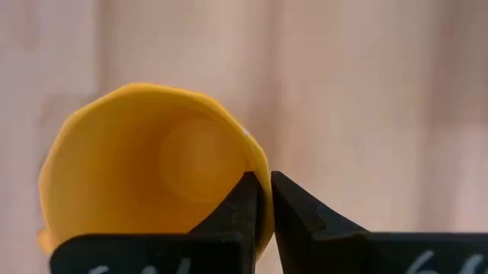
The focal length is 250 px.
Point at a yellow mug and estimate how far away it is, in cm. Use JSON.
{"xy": [153, 153], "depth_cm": 14.7}
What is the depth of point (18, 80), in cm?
18.8
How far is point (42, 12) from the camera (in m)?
0.186
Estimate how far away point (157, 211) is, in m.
0.138
